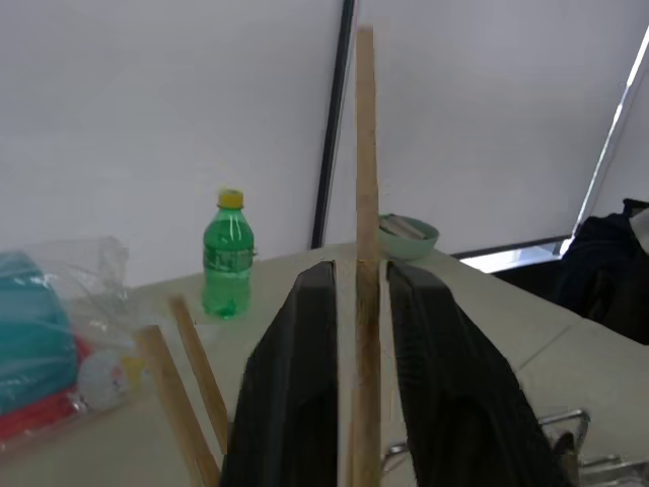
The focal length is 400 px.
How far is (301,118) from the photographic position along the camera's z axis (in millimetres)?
823

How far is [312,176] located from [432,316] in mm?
837

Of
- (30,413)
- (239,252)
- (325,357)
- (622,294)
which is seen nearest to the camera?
(325,357)

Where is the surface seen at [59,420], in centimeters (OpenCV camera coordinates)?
(-21.5, 14.3, 31.9)

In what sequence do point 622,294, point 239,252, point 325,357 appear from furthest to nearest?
1. point 622,294
2. point 239,252
3. point 325,357

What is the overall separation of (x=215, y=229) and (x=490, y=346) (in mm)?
390

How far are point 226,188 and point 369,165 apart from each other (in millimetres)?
697

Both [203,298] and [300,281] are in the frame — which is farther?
[203,298]

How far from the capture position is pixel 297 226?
3.012 ft

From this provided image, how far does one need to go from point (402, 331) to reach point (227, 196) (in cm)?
37.3

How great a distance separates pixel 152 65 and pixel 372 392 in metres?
0.657

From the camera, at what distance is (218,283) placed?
439 mm

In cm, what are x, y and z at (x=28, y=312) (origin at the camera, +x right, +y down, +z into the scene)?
(-23.5, 5.5, 31.3)

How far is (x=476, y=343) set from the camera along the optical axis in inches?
2.65

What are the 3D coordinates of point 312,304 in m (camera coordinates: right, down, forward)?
(-0.002, 0.011, 0.074)

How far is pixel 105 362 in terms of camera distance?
1.101 feet

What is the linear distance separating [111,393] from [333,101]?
2.276 feet

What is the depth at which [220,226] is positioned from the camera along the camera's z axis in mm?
428

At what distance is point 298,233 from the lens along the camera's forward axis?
3.044 ft

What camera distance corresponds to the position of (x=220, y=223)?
428mm

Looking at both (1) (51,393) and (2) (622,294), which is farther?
(2) (622,294)

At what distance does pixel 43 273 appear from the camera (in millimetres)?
358

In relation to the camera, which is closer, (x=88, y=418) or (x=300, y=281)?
(x=300, y=281)
